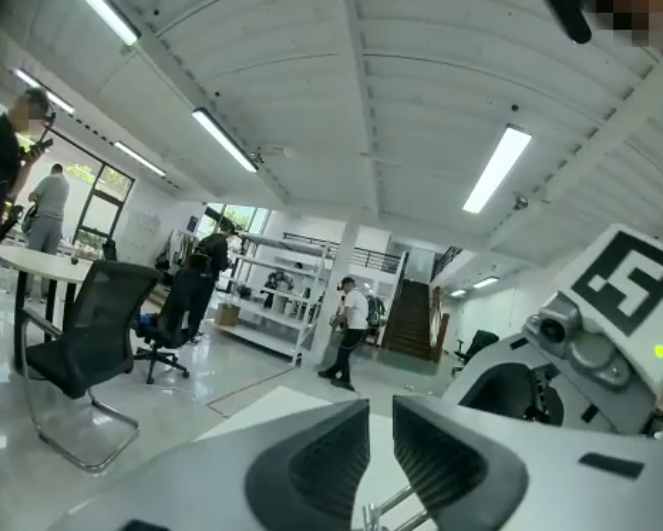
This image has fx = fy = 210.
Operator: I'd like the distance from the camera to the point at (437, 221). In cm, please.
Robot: 343 cm
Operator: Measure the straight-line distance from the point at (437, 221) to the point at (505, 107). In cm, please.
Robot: 234 cm
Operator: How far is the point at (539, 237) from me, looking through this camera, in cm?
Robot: 238 cm
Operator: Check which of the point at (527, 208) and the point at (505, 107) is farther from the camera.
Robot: The point at (527, 208)
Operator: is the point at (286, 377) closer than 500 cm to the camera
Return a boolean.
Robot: True
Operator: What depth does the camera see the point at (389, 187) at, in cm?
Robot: 306 cm
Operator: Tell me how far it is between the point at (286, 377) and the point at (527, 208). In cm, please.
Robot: 381 cm
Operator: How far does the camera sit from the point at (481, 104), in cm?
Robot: 132 cm
